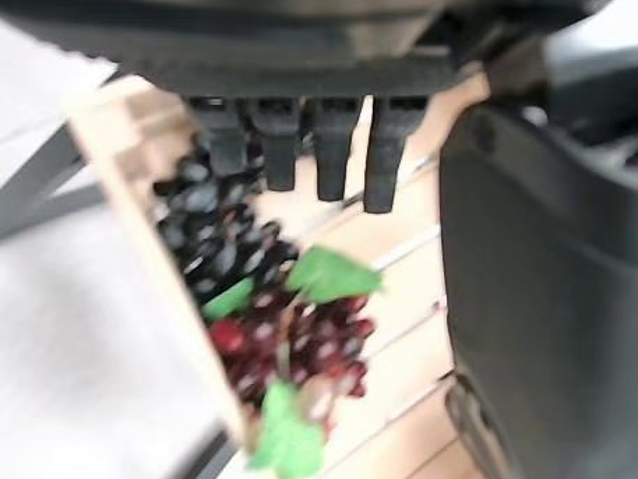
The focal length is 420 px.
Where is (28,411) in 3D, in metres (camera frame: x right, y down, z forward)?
(-0.346, 0.204, 0.496)

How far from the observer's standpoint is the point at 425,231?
0.434 meters

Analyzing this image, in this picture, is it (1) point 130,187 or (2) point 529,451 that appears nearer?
(2) point 529,451

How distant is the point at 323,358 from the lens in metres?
0.258

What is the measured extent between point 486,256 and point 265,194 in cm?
29.7

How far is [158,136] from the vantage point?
28.5cm

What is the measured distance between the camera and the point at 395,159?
0.160 m

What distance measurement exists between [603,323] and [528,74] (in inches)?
1.33

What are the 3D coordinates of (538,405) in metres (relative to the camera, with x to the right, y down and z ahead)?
(0.036, 0.028, 0.074)

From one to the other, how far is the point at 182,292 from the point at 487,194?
20.5 centimetres

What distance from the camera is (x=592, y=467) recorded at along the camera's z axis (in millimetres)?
71

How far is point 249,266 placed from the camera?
11.85 inches

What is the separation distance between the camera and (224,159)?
0.136 m

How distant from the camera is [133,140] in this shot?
0.719 ft

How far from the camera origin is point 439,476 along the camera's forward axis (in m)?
0.406

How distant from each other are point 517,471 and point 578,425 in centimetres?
2.4

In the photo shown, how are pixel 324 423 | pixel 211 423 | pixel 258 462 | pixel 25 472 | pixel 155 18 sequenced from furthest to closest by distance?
pixel 211 423, pixel 25 472, pixel 324 423, pixel 258 462, pixel 155 18

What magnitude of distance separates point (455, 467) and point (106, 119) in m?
0.416

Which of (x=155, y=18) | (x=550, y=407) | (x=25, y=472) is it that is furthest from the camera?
(x=25, y=472)

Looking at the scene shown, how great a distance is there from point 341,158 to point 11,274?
53.8 cm

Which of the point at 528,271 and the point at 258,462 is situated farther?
the point at 258,462

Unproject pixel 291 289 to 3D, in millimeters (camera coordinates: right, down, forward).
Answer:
(-19, 33, 285)

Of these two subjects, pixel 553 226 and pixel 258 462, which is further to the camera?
pixel 258 462
